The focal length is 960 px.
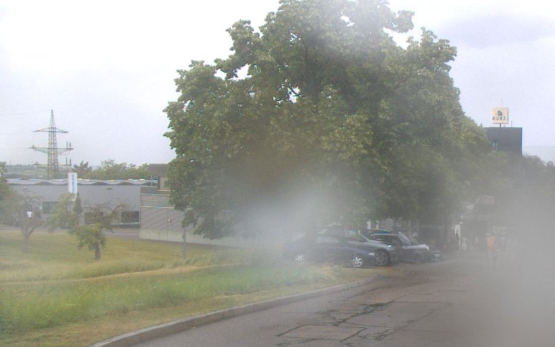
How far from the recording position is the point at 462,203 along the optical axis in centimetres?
6838

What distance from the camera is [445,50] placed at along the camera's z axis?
102 ft

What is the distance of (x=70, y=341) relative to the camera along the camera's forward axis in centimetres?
1144

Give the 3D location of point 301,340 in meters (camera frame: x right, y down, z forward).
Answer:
(0.34, 2.25, 13.55)

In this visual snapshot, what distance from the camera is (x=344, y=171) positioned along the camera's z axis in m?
30.3

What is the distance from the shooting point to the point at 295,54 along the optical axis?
30809 mm

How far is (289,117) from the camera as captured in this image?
99.3 ft

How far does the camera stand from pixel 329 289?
72.6 ft

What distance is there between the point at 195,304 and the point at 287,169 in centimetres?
1179

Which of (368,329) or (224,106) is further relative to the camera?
(224,106)

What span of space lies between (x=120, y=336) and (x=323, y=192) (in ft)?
69.6

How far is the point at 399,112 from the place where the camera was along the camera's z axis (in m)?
32.8

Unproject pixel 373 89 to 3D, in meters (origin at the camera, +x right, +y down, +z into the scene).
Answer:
(3.24, -2.70, 32.45)

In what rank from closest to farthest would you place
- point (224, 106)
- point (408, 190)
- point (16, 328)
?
point (16, 328) → point (224, 106) → point (408, 190)

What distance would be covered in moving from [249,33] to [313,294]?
11.8 metres

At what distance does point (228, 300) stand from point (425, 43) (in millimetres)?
15016

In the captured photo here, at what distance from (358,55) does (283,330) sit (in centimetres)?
1829

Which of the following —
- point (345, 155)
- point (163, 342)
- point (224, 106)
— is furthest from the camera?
point (224, 106)

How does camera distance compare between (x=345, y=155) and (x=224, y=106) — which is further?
(x=224, y=106)

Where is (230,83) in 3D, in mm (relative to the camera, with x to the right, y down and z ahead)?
(-1509, -2809, 32323)

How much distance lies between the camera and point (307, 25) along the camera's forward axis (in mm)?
29912

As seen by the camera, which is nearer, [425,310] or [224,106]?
[425,310]

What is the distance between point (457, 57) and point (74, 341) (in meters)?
21.8
